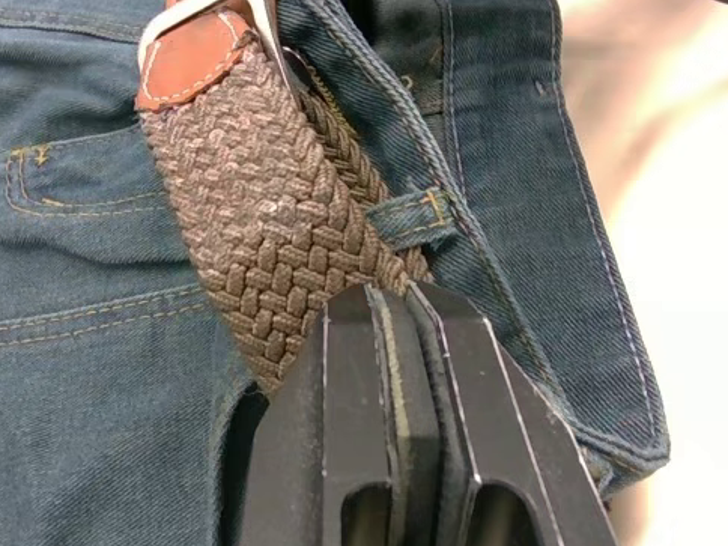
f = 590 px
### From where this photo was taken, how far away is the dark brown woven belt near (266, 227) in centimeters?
10.2 cm

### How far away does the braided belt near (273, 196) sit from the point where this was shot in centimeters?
10.5 cm

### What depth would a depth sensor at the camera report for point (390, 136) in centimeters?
13.1 cm

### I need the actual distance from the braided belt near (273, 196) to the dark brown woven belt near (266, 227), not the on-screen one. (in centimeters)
0.6 cm

